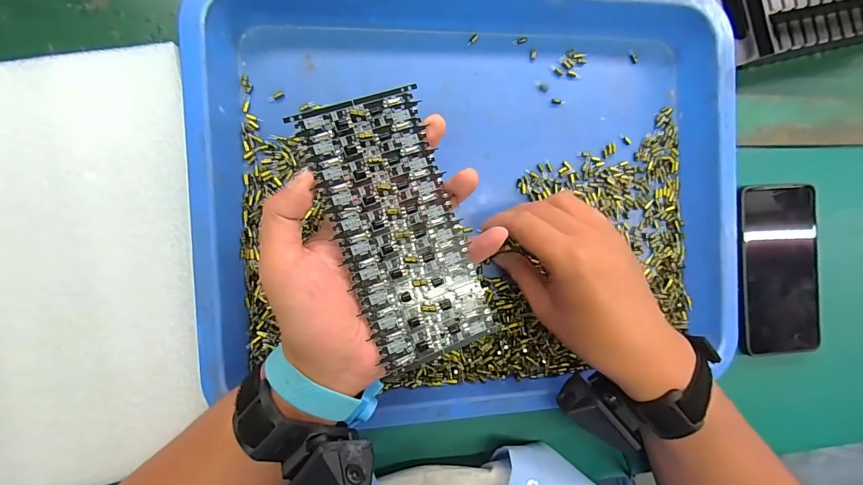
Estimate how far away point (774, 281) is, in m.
0.37
